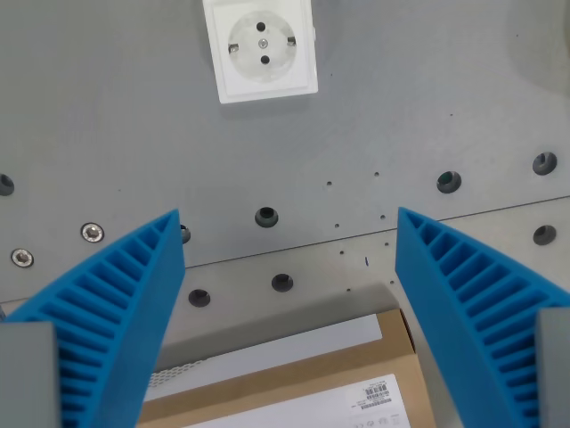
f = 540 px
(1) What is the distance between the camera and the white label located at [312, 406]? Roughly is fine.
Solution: 0.41 m
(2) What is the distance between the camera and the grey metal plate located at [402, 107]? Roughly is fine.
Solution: 0.38 m
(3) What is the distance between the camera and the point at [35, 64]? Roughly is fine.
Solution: 0.36 m
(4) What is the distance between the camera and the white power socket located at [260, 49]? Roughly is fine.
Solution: 0.33 m
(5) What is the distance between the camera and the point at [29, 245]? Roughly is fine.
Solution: 0.42 m
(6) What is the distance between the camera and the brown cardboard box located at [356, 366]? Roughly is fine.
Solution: 0.40 m
